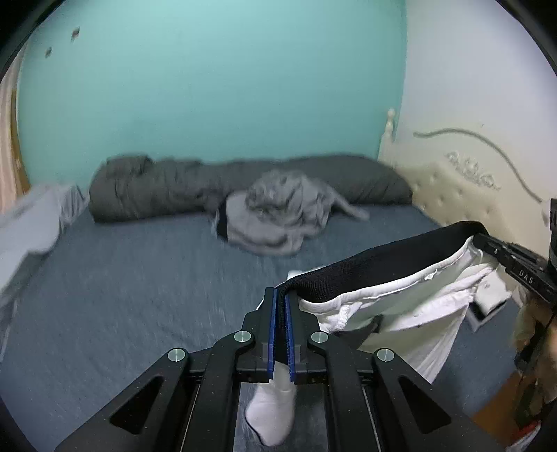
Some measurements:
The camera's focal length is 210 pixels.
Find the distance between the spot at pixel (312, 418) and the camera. 31.1 centimeters
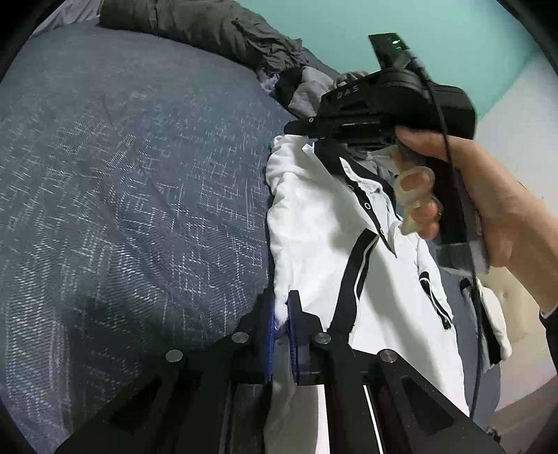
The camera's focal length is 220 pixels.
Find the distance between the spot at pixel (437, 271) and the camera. 37.9 centimeters
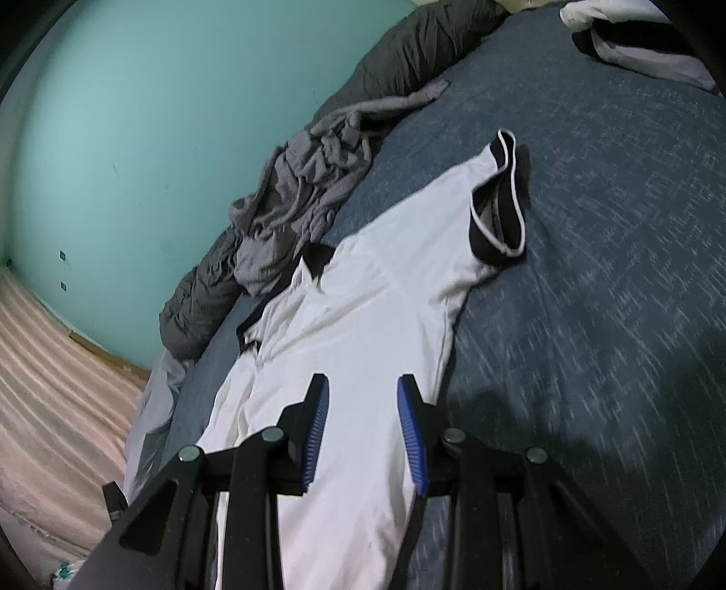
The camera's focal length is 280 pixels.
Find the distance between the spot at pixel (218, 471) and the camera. 6.4 centimeters
